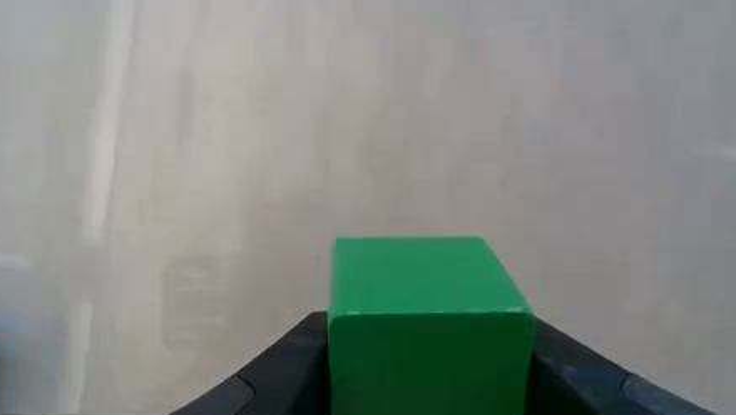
nearest pick (the point at (507, 104), the green cube @ (429, 352)): The green cube @ (429, 352).
range to the point at (124, 335): 17.5 centimeters.
the point at (101, 203) depth (from camera): 17.5 centimeters.
the point at (156, 377) observed depth: 17.6 centimeters.
the point at (507, 104) to the green cube @ (429, 352) dist: 13.8 centimeters.
depth to the point at (101, 29): 17.7 centimeters.
3D distance between the point at (156, 377) and the point at (101, 29): 11.7 centimeters.
straight-line distance the point at (189, 196) to the point at (101, 203): 2.9 centimeters.
